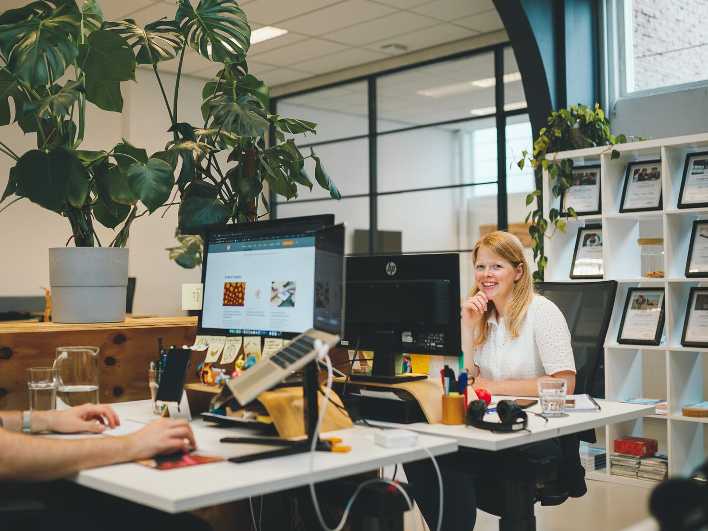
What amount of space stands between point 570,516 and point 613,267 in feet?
5.06

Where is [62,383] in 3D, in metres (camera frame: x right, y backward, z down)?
(-0.75, -1.91, 0.30)

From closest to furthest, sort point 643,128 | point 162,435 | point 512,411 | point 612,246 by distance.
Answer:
point 162,435 < point 512,411 < point 612,246 < point 643,128

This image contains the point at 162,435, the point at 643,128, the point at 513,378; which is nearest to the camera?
the point at 162,435

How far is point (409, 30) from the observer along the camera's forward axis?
244 inches

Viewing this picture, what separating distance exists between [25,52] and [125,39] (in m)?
0.31

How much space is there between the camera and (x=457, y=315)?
2038 millimetres

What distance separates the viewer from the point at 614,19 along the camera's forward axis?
17.9 feet

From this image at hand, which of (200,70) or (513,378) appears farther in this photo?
(200,70)

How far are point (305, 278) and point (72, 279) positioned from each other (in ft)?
3.13

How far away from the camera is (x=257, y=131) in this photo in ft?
8.43

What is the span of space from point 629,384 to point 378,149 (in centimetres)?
355

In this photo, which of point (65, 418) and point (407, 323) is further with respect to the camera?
point (407, 323)

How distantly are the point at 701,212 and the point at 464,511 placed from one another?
253cm

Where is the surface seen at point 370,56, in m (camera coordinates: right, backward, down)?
(0.15, -6.95, -1.93)

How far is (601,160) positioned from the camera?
4453 millimetres

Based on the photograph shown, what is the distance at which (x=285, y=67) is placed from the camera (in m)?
7.25

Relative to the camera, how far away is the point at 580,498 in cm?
400

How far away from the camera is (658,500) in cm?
99

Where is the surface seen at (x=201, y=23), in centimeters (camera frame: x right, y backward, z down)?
(-56, -272, -89)

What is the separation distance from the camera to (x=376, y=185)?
7.22 meters

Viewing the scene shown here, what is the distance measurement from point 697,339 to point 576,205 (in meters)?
1.05

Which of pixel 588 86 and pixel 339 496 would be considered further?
pixel 588 86
